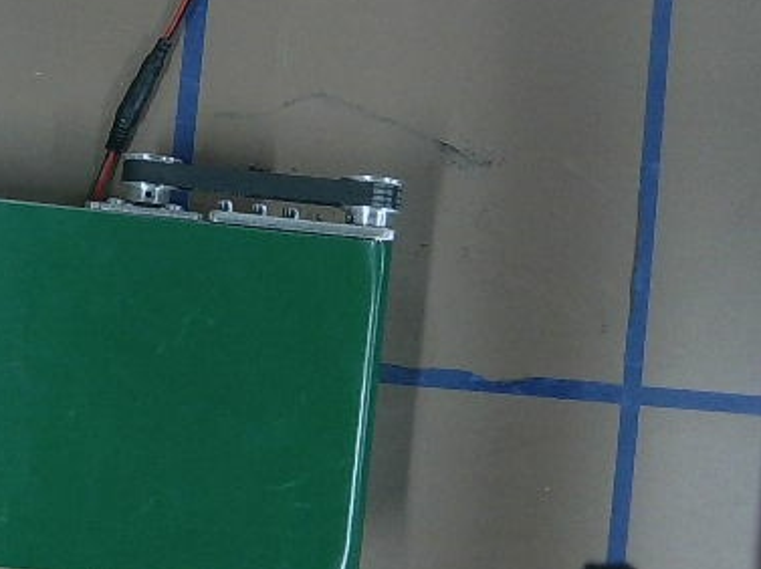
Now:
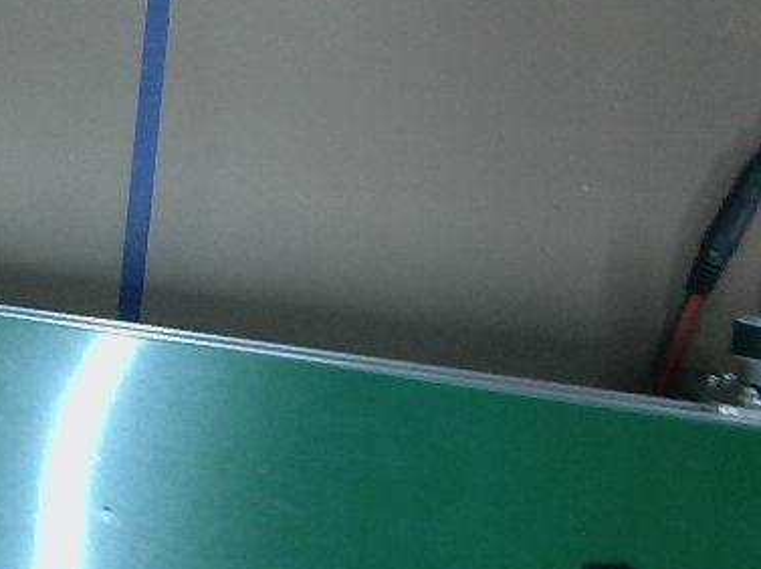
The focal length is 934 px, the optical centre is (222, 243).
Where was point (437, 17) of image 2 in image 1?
out of view
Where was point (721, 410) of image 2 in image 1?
[90, 206]
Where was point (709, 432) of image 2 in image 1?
[81, 222]
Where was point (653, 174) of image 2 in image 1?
[85, 64]
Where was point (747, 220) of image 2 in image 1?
[145, 97]
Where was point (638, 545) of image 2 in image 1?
[36, 306]
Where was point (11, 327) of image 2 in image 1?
out of view
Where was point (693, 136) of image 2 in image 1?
[113, 37]
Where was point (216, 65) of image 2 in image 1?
out of view
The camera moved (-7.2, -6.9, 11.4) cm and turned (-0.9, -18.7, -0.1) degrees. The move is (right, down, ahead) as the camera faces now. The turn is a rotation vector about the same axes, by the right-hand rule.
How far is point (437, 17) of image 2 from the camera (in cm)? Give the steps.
In image 1: out of view, so can't triangulate
Estimated depth ~ 35.2 cm
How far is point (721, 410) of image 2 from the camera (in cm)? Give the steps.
In image 1: (90, 206)
Lens distortion: small
Without the rotation = (90, 206) rotated by (0.9, 18.7, 0.1) degrees = (398, 191)
Disparity in x = 398 - 721 = -323 px
Pixels from centre = 398 - 222 = 176 px
Depth = (focal length * move right - pixels from centre * move ahead) / disparity = (934 * (-7.2) - 176 * 11.4) / (-323) = (-6724.8 - 2006.4) / (-323) = -8731.2 / (-323) = 27.0 cm
